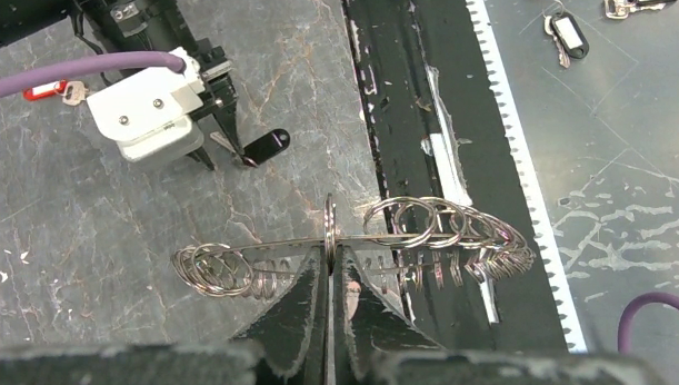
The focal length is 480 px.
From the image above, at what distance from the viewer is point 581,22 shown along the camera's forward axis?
0.440m

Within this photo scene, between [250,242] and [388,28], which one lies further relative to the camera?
[388,28]

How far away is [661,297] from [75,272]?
0.454 m

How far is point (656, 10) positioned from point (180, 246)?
47.8 centimetres

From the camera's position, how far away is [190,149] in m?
0.274

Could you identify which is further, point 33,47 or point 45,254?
point 33,47

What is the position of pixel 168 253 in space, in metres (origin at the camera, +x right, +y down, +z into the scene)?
(-0.151, 0.053, 0.421)

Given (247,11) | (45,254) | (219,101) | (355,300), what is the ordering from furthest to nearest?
(247,11) > (45,254) > (219,101) > (355,300)

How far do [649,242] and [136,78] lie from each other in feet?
1.282

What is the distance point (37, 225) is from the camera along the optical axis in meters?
0.441

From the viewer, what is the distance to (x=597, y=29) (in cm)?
43.7

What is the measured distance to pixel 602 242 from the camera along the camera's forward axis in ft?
1.263

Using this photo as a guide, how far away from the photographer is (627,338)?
1.105ft

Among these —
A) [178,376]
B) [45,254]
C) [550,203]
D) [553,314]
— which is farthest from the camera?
[45,254]

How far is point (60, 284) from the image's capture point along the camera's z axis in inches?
16.64

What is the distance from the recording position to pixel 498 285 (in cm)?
38.2

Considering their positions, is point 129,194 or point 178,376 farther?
point 129,194

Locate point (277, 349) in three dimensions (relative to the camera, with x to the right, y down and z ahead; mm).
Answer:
(-10, 25, 75)

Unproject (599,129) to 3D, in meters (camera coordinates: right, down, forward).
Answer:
(0.223, -0.054, 0.411)

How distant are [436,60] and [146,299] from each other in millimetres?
335

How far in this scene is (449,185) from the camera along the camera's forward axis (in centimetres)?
41.1

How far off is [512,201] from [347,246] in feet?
0.970

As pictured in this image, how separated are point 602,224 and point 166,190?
37.6 centimetres
